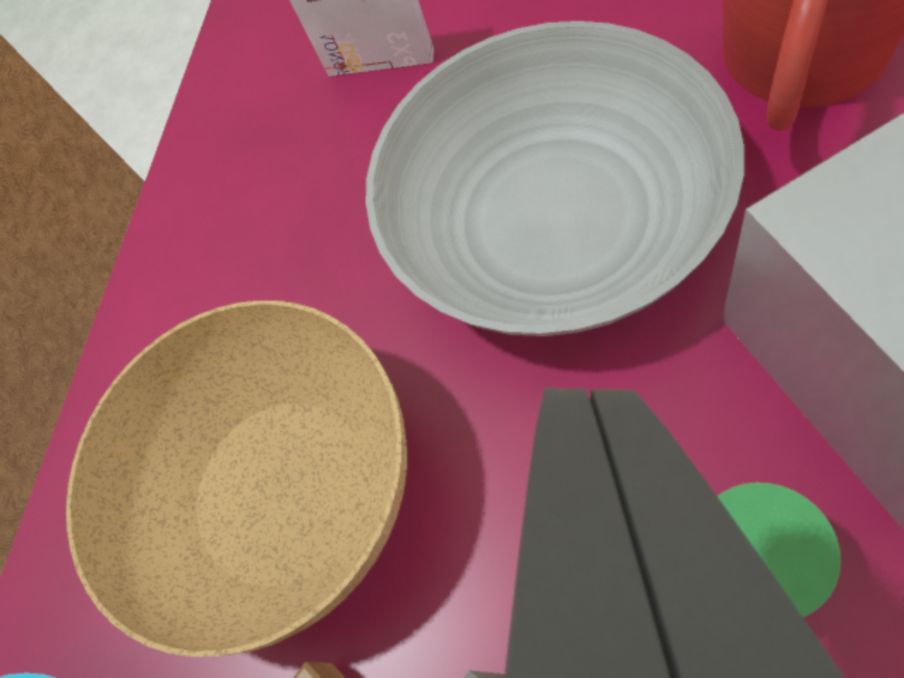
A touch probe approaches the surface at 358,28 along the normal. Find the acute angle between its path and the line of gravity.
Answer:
90°
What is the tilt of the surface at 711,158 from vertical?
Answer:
32°
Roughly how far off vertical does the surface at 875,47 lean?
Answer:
5°
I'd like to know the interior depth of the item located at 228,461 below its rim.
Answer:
4.2 centimetres
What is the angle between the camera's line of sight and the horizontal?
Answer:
62°
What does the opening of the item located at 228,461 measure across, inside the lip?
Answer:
11.9 centimetres
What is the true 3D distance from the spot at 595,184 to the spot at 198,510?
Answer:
21.0 centimetres
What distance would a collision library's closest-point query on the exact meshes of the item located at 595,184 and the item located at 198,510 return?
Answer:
2.6 centimetres
